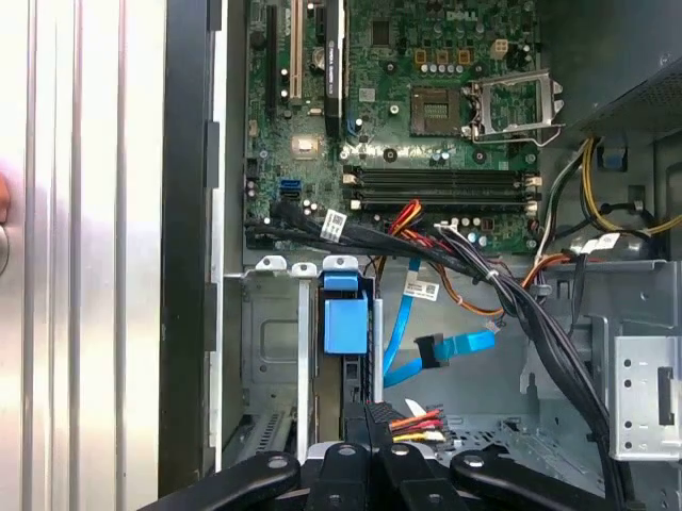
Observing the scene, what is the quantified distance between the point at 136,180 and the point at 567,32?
37.2 centimetres

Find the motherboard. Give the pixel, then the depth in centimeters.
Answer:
(426, 106), 35.4 centimeters

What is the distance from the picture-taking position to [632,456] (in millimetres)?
205

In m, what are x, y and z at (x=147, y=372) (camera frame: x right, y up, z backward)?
(-0.165, -0.097, -0.364)

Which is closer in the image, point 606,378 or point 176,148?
point 176,148

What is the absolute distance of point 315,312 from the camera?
0.215 m

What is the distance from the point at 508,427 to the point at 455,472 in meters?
0.272

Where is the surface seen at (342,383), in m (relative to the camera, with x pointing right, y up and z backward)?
(0.002, -0.062, -0.213)

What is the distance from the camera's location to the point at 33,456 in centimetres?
36.0

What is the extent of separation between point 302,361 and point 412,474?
11.4cm

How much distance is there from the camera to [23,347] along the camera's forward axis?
363 millimetres

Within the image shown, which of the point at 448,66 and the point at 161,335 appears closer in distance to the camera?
the point at 161,335

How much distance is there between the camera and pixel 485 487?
102mm

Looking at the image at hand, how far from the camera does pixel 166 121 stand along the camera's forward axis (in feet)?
0.634

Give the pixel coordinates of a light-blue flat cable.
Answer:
(398,331)

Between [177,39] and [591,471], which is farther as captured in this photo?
[591,471]

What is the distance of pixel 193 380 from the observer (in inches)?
7.48

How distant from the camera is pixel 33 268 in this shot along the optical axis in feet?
1.197

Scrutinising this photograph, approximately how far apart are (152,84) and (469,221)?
299 mm
